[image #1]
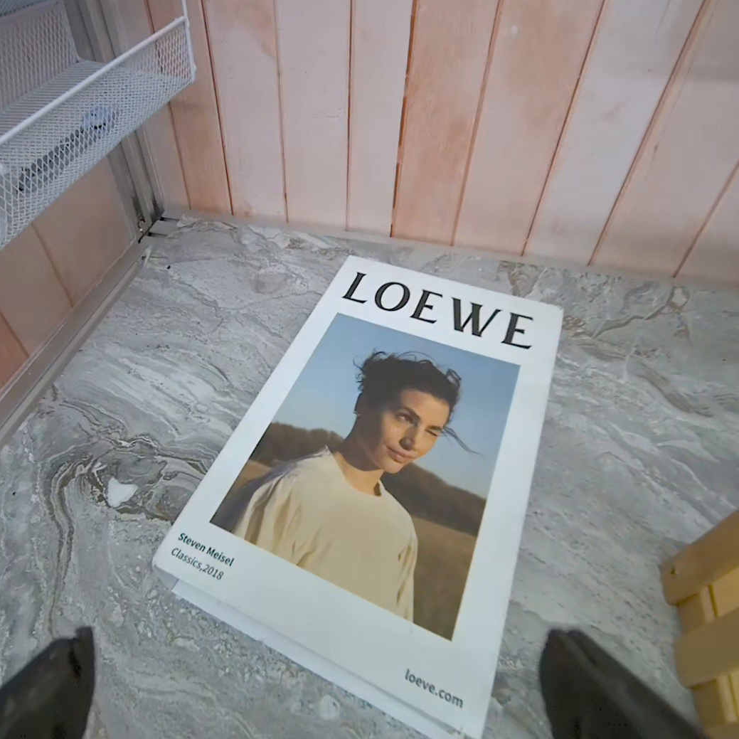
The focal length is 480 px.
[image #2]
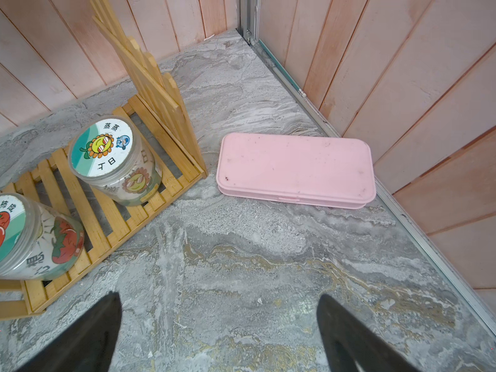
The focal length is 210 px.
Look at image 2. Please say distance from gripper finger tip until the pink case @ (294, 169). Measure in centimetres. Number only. 22.8
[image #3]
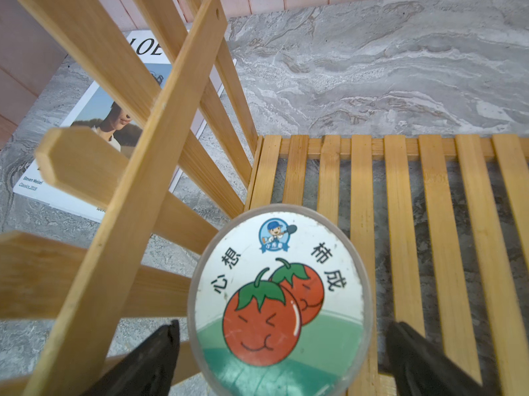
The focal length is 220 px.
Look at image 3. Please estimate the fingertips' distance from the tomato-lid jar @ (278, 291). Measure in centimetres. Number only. 1.5
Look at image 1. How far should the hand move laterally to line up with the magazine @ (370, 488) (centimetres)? right 2.9
